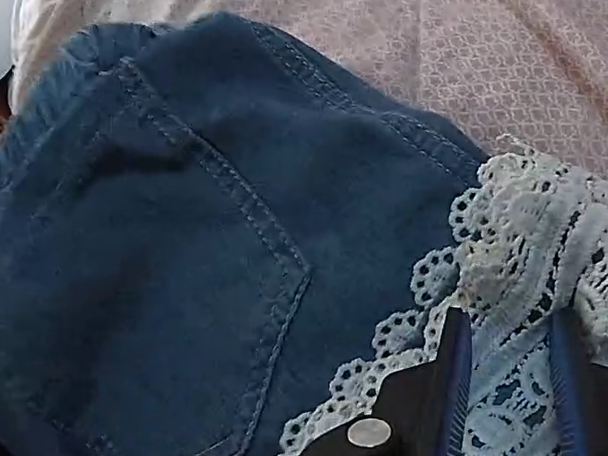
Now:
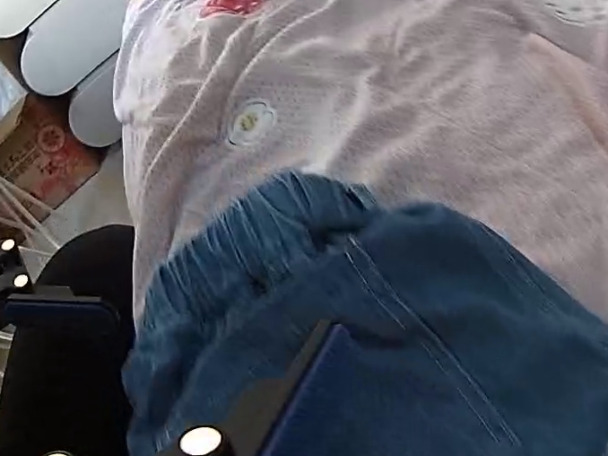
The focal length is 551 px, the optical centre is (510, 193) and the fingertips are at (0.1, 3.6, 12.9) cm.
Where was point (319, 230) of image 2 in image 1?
[108, 65]
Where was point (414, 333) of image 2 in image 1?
[190, 149]
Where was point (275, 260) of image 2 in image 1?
[67, 104]
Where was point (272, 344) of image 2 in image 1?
[55, 187]
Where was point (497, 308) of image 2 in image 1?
[276, 106]
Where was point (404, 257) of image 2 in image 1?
[180, 69]
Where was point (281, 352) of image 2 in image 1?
[62, 194]
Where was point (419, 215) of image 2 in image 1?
[197, 25]
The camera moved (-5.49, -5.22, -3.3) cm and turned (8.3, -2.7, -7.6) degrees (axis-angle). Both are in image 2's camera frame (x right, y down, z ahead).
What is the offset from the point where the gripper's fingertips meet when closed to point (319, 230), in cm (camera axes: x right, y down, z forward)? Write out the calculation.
In image 1: (108, 65)
Lens distortion: too large to triangulate
Depth ≈ 19.2 cm
Right of the camera ≈ -7.0 cm
Down from the camera ≈ 1.4 cm
From the fingertips = (right, down, depth) - fingertips = (-7.0, 1.4, 19.2) - (0.1, 3.6, 12.9) = (-7.1, -2.2, 6.3) cm
Would the fingertips close on that exact spot? no
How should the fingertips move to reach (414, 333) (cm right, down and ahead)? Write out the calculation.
In image 1: (190, 149)
Lens distortion: too large to triangulate
Depth ≈ 18.4 cm
Right of the camera ≈ -3.3 cm
Down from the camera ≈ 4.8 cm
From the fingertips = (right, down, depth) - fingertips = (-3.3, 4.8, 18.4) - (0.1, 3.6, 12.9) = (-3.4, 1.2, 5.5) cm
Would the fingertips close on that exact spot? no
